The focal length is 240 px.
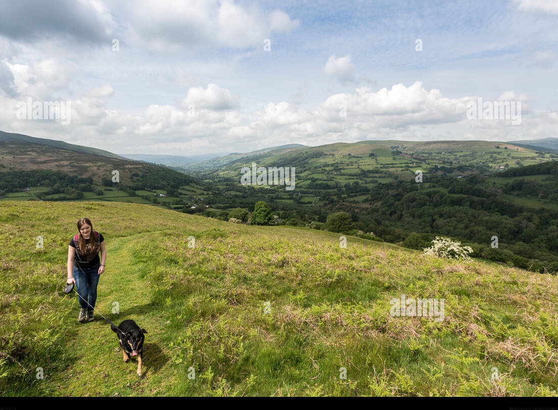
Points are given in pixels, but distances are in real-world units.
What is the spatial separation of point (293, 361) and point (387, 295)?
5422 mm

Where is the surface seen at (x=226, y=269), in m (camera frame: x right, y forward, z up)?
(-2.72, 12.13, -3.35)

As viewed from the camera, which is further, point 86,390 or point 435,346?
point 435,346

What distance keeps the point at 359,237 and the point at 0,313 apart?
6610 centimetres

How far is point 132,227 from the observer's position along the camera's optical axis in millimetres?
26309

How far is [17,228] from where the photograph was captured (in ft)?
61.6

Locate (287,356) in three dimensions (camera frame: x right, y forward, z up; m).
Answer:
(0.17, 5.69, -3.57)

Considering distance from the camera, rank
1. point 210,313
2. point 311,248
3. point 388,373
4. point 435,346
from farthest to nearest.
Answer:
point 311,248
point 210,313
point 435,346
point 388,373

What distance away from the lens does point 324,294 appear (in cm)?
962

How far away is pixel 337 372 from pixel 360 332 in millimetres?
1844

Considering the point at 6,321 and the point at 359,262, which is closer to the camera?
the point at 6,321

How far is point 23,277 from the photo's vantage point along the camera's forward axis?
9540mm

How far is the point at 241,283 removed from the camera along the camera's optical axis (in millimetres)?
10580

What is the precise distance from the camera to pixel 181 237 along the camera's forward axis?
20548mm

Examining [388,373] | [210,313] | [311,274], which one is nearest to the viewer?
[388,373]

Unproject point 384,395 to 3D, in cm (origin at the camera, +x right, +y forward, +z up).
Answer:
(185, 441, -340)

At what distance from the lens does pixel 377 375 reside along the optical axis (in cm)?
498

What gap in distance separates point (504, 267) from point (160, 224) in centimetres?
3146

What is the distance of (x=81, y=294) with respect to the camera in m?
7.47

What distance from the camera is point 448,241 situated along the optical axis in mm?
29431

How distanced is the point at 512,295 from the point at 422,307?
12.4 ft

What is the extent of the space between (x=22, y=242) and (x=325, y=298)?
20.0 meters
